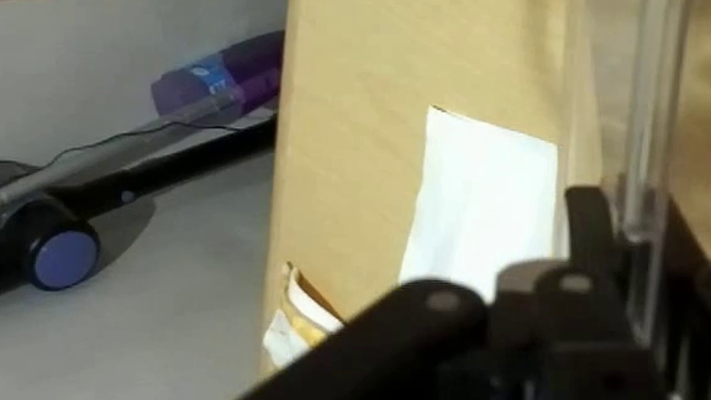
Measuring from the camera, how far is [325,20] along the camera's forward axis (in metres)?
0.620

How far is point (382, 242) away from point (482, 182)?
10.9 centimetres

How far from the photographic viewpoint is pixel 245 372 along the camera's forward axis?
1.115 meters

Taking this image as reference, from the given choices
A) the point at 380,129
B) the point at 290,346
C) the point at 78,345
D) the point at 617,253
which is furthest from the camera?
the point at 78,345

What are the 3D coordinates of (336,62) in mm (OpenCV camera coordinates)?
(-12, -95, 623)

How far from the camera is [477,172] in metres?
0.557

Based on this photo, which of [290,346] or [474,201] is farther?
[290,346]

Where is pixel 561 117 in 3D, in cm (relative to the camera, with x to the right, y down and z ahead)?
(11.6, -4.6, 49.9)

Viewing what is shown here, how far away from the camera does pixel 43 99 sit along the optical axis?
1272 millimetres

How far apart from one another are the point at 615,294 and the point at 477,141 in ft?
1.413

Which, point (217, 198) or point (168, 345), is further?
point (217, 198)

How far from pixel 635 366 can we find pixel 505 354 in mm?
23

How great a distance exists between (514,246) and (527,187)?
41 mm

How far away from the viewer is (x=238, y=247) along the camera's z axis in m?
1.343

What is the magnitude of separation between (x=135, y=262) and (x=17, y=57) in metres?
0.307

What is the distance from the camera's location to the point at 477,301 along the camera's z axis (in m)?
0.121

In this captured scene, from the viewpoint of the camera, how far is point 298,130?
67.5 cm

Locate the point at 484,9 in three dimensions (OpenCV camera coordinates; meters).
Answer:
(0.075, -0.111, 0.519)

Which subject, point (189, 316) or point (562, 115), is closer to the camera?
point (562, 115)

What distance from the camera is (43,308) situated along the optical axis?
1186 millimetres

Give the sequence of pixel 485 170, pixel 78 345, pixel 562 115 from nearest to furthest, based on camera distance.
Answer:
pixel 562 115
pixel 485 170
pixel 78 345

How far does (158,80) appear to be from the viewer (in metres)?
1.386
